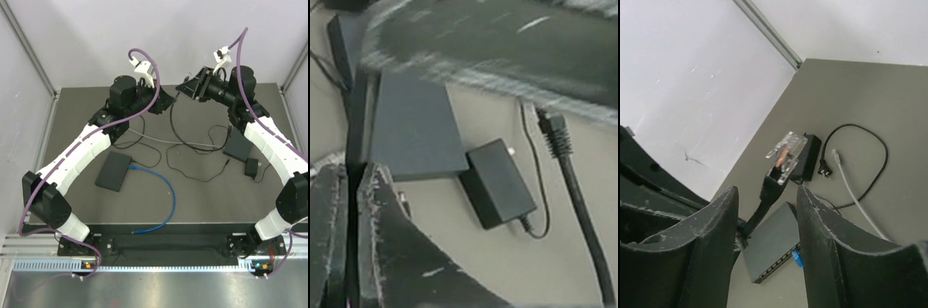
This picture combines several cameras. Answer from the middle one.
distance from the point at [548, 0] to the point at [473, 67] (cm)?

2.1 centimetres

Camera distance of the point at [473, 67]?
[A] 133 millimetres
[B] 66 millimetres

A

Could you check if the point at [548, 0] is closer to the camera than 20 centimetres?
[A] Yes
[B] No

A

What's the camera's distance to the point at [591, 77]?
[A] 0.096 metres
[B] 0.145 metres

B

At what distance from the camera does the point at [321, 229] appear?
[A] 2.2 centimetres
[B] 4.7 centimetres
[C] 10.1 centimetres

C

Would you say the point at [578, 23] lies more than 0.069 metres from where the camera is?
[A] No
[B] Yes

B

